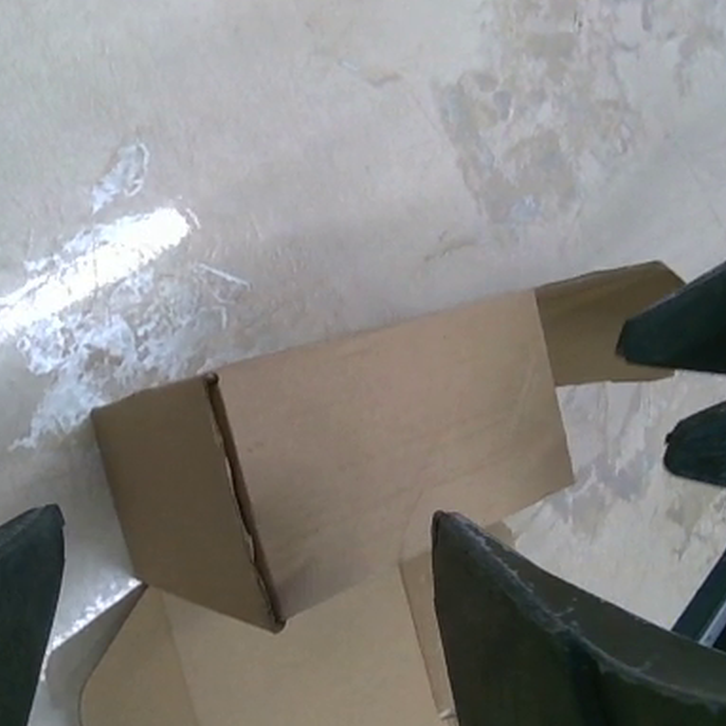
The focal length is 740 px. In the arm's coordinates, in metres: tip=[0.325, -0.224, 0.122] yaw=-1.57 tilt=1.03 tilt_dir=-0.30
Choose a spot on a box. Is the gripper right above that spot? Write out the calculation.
Box: at (279, 480)
Spot straight below the gripper: (139, 514)
Gap right in the image ~ 0.014 m
Gap up in the image ~ 0.009 m
Image right, in the arm's axes = (cos(yaw), sin(yaw)) = (cos(-1.57), sin(-1.57)) = (0.001, -1.000)
Image up, in the arm's axes = (-sin(yaw), cos(yaw)) = (1.000, 0.001)
Move = gap right * image right + gap up * image up = 0.014 * (0.001, -1.000) + 0.009 * (1.000, 0.001) = (0.009, -0.014) m
Goal = tip + move = (0.325, -0.224) + (0.009, -0.014) = (0.334, -0.238) m
Distance to move = sqrt(0.009**2 + (-0.014)**2) = 0.017 m
Lined up (within 0.02 m)? 0.017 < 0.02, so yes
